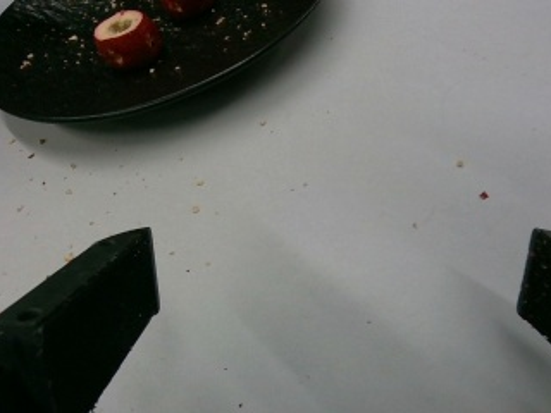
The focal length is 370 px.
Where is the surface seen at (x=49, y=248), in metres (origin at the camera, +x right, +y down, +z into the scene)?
(-0.092, 0.017, 0.159)

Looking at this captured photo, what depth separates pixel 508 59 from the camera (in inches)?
6.18

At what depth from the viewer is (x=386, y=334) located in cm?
10.8

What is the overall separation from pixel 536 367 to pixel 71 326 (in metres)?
0.110

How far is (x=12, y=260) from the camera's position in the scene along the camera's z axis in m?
0.160

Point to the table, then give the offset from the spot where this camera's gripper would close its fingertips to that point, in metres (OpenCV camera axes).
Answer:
[367, 129], offset (0.022, -0.040, 0.042)

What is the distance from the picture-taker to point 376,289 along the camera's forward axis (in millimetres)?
116

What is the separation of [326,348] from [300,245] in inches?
1.43

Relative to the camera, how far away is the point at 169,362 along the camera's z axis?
120 mm

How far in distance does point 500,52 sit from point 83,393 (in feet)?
0.633

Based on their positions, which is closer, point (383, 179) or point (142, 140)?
point (383, 179)

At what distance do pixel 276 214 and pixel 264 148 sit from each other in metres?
0.035

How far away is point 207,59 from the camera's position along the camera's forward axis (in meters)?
0.184

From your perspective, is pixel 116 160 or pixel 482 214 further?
pixel 116 160

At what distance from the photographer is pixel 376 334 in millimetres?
109

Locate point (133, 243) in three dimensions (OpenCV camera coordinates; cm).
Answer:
(-3.0, 0.8, 8.3)

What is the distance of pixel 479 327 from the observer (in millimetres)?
103
